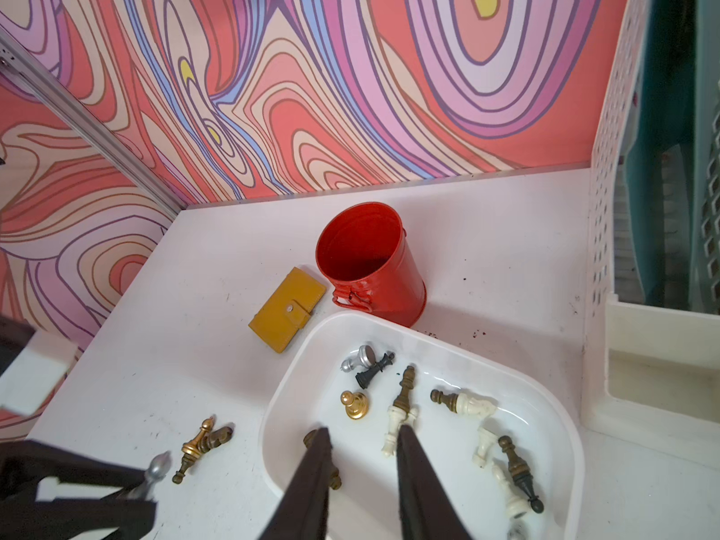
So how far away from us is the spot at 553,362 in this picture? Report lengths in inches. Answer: Estimated at 11.2 in.
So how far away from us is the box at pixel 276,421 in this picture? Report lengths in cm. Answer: 30.8 cm.
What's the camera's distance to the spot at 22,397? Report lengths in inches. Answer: Somewhere near 6.0 in.
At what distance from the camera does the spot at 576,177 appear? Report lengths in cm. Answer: That's 38.6 cm.
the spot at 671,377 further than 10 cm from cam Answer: yes
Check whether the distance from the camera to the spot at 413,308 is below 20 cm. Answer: no
